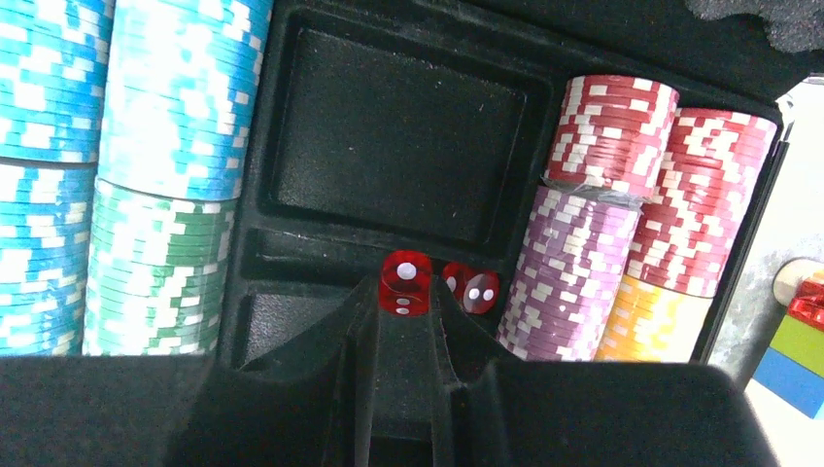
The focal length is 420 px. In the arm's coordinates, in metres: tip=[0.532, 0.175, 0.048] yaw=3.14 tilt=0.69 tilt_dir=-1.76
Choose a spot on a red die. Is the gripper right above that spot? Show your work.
Red die: pixel (405, 280)
Where the gripper would land: (395, 262)
Error right in the picture ~ -0.001 m
Error up in the picture ~ 0.007 m, ignoring height (the point only appears below the landing spot because of the viewpoint)
Picture right, in the arm's axes = (cos(yaw), sin(yaw)) = (cos(3.14), sin(3.14)) = (-1.000, 0.002)
Picture up, in the arm's axes = (-sin(yaw), cos(yaw)) = (-0.002, -1.000)
Move = error right * picture right + error up * picture up = -0.001 * (-1.000, 0.002) + 0.007 * (-0.002, -1.000) = (0.001, -0.007) m
Goal = tip + move = (0.532, 0.175) + (0.001, -0.007) = (0.533, 0.168) m
Length of the move = sqrt(0.001**2 + (-0.007)**2) = 0.007 m
Lined up (within 0.02 m)? 0.007 < 0.02, so yes
